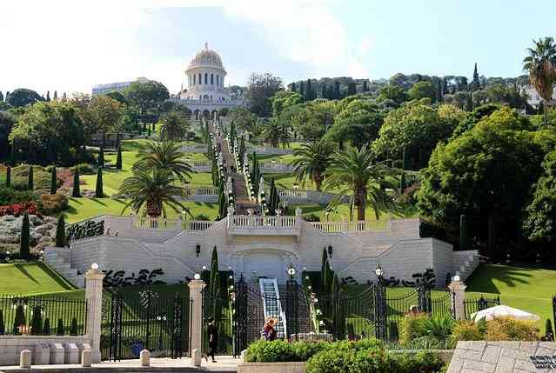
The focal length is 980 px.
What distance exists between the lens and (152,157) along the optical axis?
70.4 meters

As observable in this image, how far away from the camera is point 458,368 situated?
23625 mm

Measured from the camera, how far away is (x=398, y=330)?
40062 mm

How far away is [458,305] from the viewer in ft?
126

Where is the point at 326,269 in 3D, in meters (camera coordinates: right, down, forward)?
(2.60, 4.40, 52.22)

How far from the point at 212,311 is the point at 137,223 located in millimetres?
13437

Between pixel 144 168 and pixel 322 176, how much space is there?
13954mm

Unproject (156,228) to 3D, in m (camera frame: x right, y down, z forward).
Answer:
(-7.02, 2.41, 56.44)

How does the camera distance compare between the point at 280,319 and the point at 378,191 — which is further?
the point at 378,191

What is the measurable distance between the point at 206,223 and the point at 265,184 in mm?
19653

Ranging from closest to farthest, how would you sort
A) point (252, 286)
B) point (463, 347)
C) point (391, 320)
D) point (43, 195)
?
point (463, 347) < point (391, 320) < point (252, 286) < point (43, 195)

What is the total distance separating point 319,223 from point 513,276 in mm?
11665

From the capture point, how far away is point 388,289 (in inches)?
2106

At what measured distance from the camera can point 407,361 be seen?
1014 inches

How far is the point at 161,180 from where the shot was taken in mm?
58812

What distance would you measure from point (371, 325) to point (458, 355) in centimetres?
1675

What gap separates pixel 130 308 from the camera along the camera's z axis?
47000 millimetres

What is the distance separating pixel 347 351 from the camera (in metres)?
26.1

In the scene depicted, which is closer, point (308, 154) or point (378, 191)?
point (378, 191)

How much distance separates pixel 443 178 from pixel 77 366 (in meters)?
37.7

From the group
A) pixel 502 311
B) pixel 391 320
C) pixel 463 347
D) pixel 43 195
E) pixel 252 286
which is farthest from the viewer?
pixel 43 195

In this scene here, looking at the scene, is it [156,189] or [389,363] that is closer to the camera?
[389,363]

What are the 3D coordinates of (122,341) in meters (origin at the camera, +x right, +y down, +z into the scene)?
(-6.01, 5.98, 37.81)
